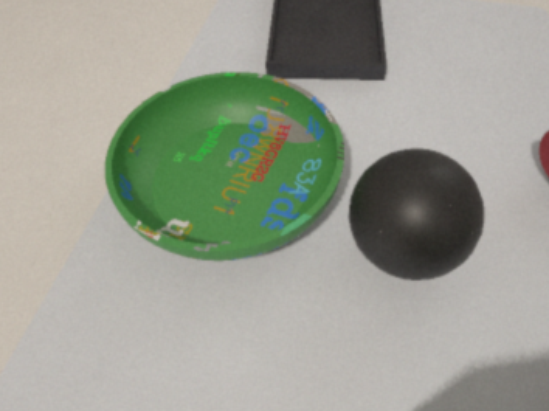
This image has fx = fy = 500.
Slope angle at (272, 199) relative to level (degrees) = 0
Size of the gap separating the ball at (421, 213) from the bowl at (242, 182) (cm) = 0.8
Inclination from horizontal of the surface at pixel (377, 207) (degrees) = 49
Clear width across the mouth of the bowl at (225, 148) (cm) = 10.7
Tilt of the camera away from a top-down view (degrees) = 36
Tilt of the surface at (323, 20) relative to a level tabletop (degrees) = 0
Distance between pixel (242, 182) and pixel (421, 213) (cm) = 10.0
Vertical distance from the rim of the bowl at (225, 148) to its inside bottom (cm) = 2.3
